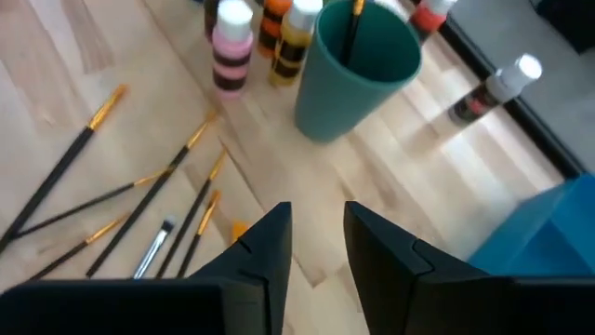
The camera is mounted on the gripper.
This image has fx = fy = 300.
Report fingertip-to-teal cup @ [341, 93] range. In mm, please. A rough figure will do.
135 millimetres

